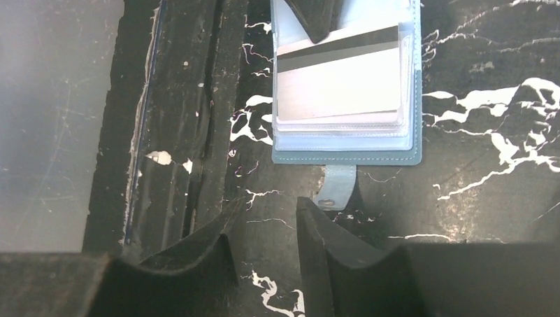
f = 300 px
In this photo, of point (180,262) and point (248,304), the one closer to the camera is point (180,262).
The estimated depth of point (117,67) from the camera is 313 millimetres.
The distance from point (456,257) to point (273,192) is 200 millimetres.
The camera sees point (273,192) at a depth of 232 millimetres.
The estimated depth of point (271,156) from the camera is 235 millimetres.
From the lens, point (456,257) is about 34 millimetres away.
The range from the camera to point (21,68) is 382 millimetres.
